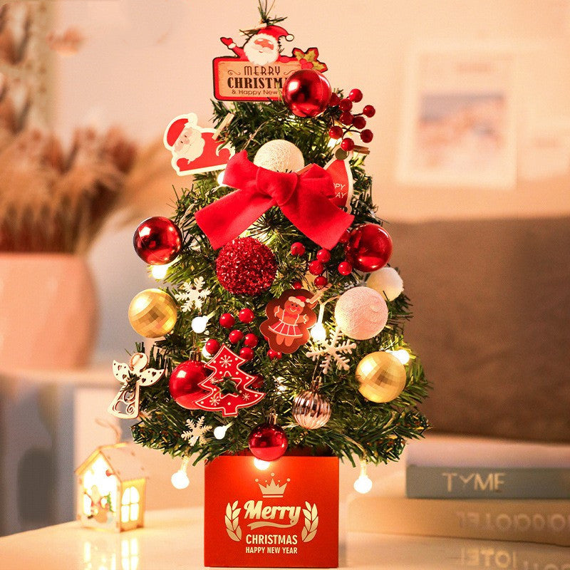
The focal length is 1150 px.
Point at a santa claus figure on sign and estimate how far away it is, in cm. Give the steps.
Pixel: (262, 46)
Opposite edges: (229, 48), (292, 40)
Size in the image = √((292 − 229)² + (48 − 40)²) = 64 px
Physical size ≈ 5.2 cm
Depth = focal length × physical size ÷ size in the image = 1150 × 5.2 ÷ 64 = 93.4 cm
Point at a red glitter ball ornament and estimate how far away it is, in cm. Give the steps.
Pixel: (246, 266)
Opposite edges: (216, 263), (276, 269)
Size in the image = √((276 − 216)² + (269 − 263)²) = 60 px
Physical size ≈ 4.7 cm
Depth = focal length × physical size ÷ size in the image = 1150 × 4.7 ÷ 60 = 90.1 cm
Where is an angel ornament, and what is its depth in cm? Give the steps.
Pixel: (132, 393)
Opposite edges: (119, 417), (144, 353)
Size in the image = √((144 − 119)² + (417 − 353)²) = 69 px
Physical size ≈ 5.4 cm
Depth = focal length × physical size ÷ size in the image = 1150 × 5.4 ÷ 69 = 90.0 cm
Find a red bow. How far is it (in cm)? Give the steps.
Pixel: (271, 193)
Opposite edges: (197, 211), (353, 216)
Size in the image = √((353 − 197)² + (216 − 211)²) = 156 px
Physical size ≈ 12.2 cm
Depth = focal length × physical size ÷ size in the image = 1150 × 12.2 ÷ 156 = 89.9 cm
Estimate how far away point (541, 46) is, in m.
1.309
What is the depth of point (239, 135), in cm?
93.5
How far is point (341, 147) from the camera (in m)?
0.916
